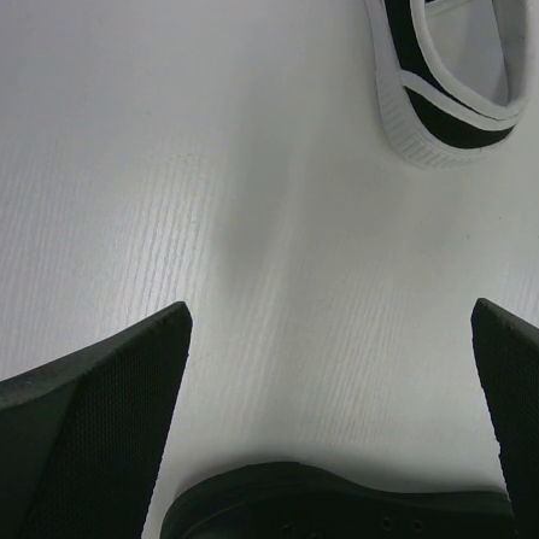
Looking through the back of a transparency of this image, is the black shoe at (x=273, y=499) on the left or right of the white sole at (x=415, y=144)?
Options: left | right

right

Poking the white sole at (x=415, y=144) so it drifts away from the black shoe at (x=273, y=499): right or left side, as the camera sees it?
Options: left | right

left

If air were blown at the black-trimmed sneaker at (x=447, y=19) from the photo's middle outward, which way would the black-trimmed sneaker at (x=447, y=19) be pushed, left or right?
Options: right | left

right

